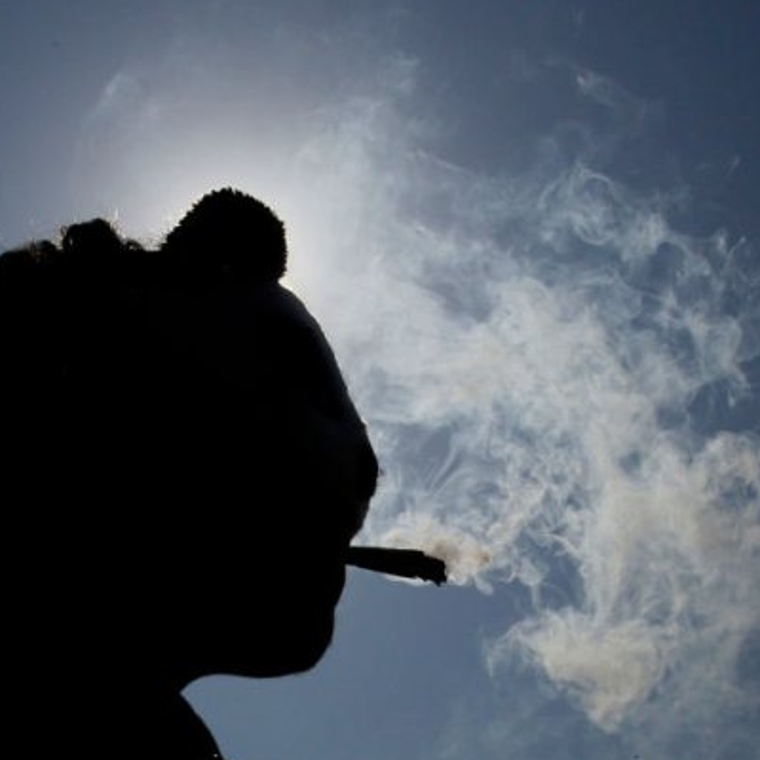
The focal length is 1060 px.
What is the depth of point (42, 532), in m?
0.476
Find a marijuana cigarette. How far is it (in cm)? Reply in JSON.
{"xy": [398, 563], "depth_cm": 50.4}
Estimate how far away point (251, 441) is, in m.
0.479
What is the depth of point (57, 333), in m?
0.511
